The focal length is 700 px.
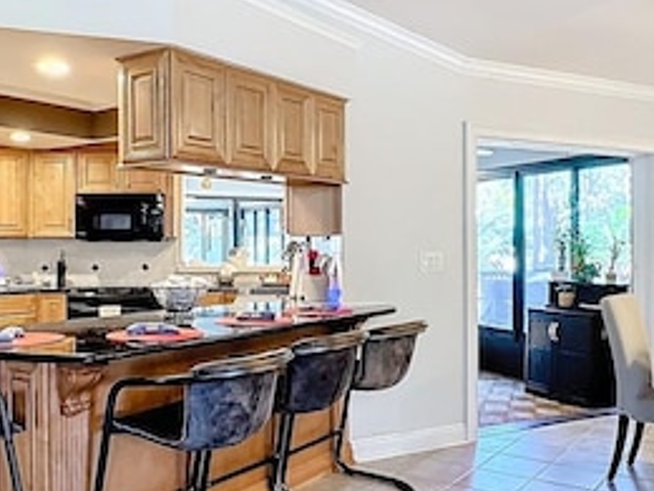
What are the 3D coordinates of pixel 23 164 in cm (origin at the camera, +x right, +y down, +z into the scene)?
(-254, -68, 581)

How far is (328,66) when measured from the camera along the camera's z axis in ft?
12.5

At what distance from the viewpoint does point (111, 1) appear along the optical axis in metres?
2.69

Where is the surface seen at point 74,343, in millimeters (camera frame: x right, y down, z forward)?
(-981, 378, 2701)

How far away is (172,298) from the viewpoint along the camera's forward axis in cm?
414

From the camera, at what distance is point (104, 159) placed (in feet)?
19.3

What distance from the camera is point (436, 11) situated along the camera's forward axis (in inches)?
154

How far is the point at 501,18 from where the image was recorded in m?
3.96

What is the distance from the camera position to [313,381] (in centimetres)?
298

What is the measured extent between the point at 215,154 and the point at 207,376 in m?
1.13

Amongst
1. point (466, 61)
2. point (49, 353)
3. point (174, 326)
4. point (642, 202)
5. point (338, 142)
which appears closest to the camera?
point (49, 353)

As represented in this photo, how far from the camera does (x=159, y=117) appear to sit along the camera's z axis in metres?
2.87

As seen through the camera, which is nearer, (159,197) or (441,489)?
(441,489)

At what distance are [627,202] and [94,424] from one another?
496cm

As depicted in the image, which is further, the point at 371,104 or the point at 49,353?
the point at 371,104

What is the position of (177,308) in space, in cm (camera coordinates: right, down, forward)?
(-87, 36, 407)

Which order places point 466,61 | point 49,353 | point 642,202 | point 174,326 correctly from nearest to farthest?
point 49,353 → point 174,326 → point 466,61 → point 642,202

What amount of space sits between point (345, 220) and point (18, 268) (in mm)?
3507

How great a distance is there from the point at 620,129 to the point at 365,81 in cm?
235

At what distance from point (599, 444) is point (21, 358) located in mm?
3652

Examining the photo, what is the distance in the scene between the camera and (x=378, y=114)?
425cm

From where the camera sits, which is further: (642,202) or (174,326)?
(642,202)

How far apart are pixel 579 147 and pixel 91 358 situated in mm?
4081
